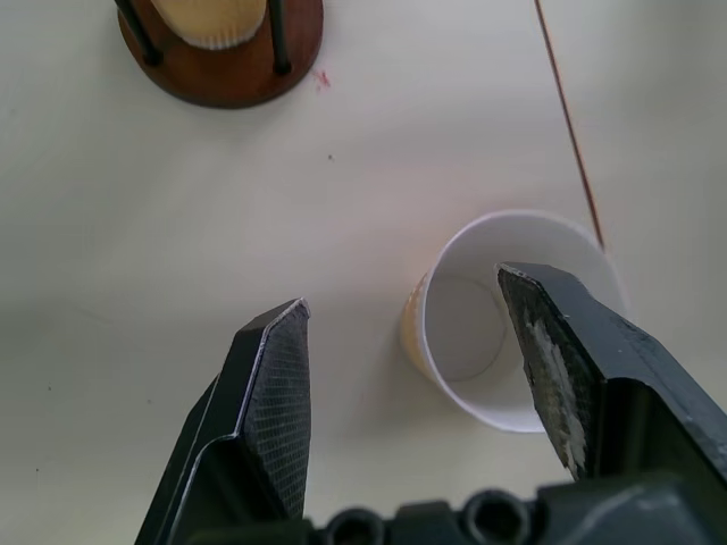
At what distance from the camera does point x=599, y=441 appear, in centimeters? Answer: The camera is 6.4cm from point x=599, y=441.
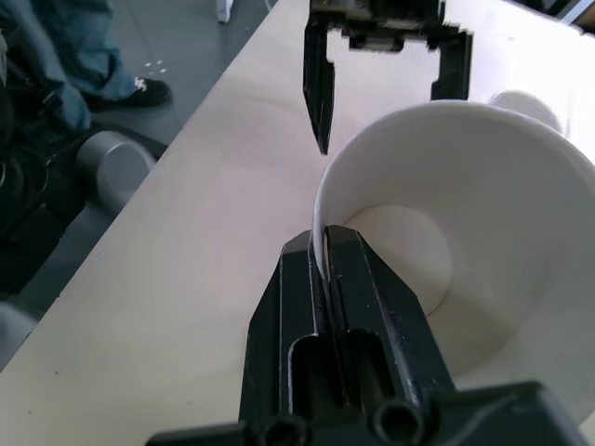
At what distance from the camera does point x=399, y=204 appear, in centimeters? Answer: The camera is 13.8cm from point x=399, y=204.
